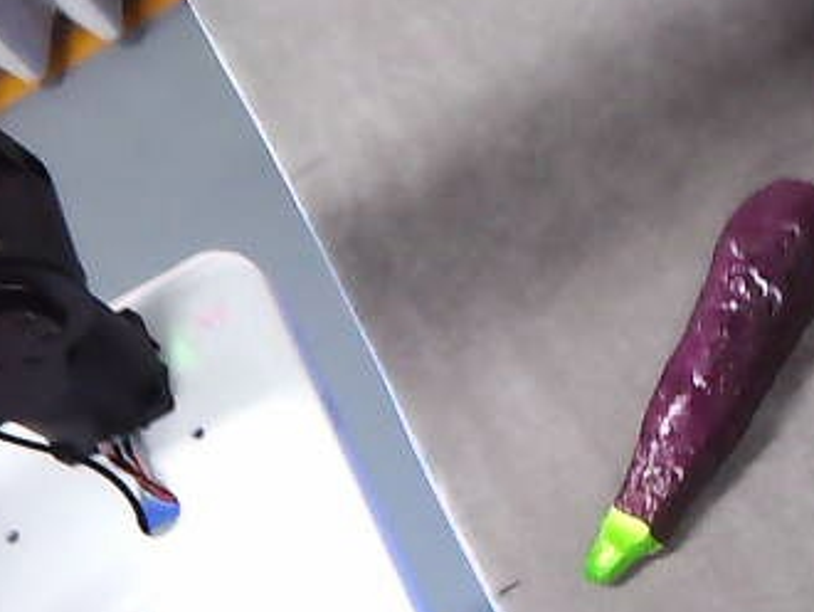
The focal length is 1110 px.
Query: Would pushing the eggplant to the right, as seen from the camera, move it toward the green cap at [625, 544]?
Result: No.
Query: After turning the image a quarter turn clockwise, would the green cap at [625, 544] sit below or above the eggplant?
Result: Above.
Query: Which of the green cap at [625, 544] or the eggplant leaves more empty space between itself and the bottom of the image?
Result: The eggplant.
